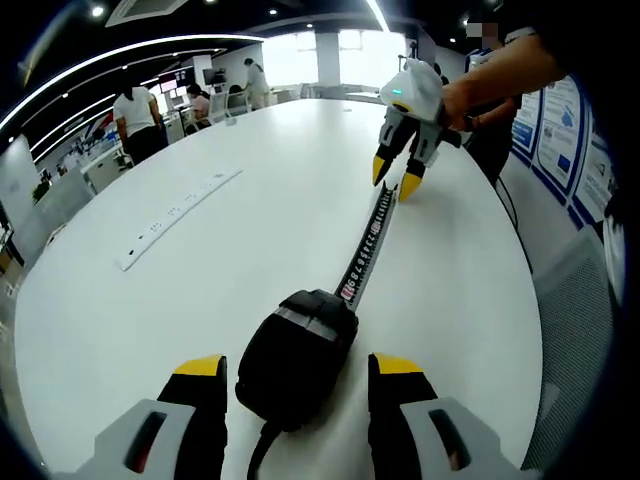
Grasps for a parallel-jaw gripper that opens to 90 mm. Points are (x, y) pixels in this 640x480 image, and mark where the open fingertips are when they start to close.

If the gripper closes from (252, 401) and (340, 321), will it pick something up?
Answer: No

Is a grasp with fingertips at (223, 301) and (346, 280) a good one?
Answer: No

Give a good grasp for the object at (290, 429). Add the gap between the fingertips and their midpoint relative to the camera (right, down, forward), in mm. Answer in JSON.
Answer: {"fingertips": [[247, 334], [356, 386]], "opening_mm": 70, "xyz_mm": [-5, 60, 107]}

